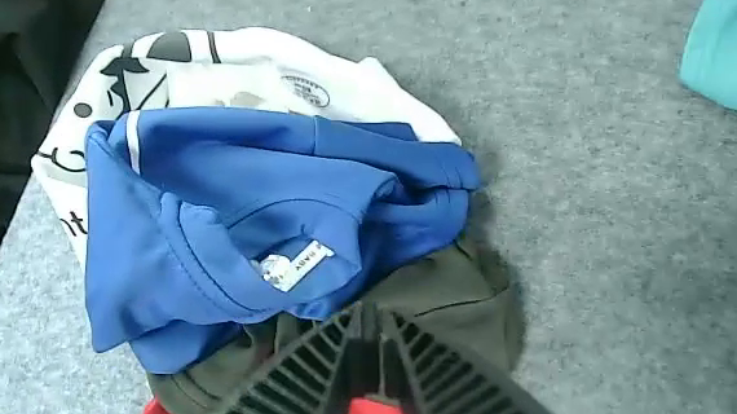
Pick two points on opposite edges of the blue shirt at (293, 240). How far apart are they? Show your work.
Actual span ≈ 17.3 cm
Endpoints: (88, 240), (453, 240)
Span in pixels = 453 − 88 = 365 px
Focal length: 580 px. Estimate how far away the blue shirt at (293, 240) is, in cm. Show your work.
Depth = focal length × actual span / span in pixels = 580 × 17.3 / 365 = 27.5 cm
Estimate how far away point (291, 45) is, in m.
0.33
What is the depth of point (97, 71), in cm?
31.2
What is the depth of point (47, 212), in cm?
44.2
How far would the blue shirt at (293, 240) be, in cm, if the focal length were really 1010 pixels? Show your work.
Depth = focal length × actual span / span in pixels = 1010 × 17.3 / 365 = 47.9 cm
